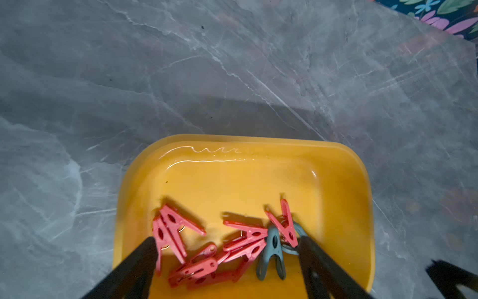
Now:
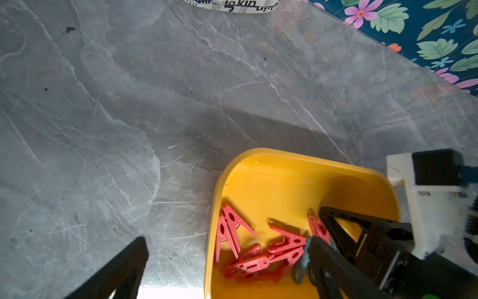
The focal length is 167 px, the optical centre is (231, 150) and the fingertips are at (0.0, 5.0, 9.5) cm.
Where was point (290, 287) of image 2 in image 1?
[253, 285]
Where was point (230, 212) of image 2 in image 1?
[169, 213]
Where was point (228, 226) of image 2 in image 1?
[168, 229]
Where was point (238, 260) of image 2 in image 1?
[185, 265]
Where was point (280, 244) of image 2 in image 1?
[238, 239]
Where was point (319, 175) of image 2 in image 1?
[276, 157]
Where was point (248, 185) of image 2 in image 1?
[192, 179]
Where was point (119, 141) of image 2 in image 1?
[23, 149]
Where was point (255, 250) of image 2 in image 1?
[208, 250]
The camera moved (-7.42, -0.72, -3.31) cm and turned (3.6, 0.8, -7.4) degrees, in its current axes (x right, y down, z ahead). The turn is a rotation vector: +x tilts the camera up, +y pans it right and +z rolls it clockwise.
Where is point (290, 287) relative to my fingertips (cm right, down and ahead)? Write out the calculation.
Match in image 1: (253, 285)
Lens distortion: small
Without the rotation = (253, 285) rotated by (-3.6, -0.8, 7.4) degrees = (233, 305)
Disparity in x = 233 - 290 = -57 px
Pixels from centre = 233 - 231 = 2 px
Depth = (focal length * move right - pixels from centre * move ahead) / disparity = (167 * (-7.42) - 2 * (-3.31)) / (-57) = (-1239.14 - (-6.62)) / (-57) = -1232.52 / (-57) = 21.6 cm
Right of the camera: about 7.6 cm
Down from the camera: about 16.7 cm
Offset = (right, down, depth) - fingertips = (7.6, 16.7, 21.6) - (0.0, 5.0, 9.5) = (7.6, 11.7, 12.1) cm
Between the fingers? no
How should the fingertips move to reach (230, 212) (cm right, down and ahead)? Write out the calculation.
Match in image 1: (169, 213)
Lens distortion: small
Without the rotation = (169, 213) rotated by (-3.6, -0.8, 7.4) degrees = (156, 217)
Disparity in x = 156 - 230 = -74 px
Pixels from centre = 156 - 231 = -75 px
Depth = (focal length * move right - pixels from centre * move ahead) / disparity = (167 * (-7.42) - (-75) * (-3.31)) / (-74) = (-1239.14 - 248.25) / (-74) = -1487.39 / (-74) = 20.1 cm
Right of the camera: about -0.2 cm
Down from the camera: about 7.0 cm
Offset = (right, down, depth) - fingertips = (-0.2, 7.0, 20.1) - (0.0, 5.0, 9.5) = (-0.2, 2.0, 10.6) cm
Between the fingers? no
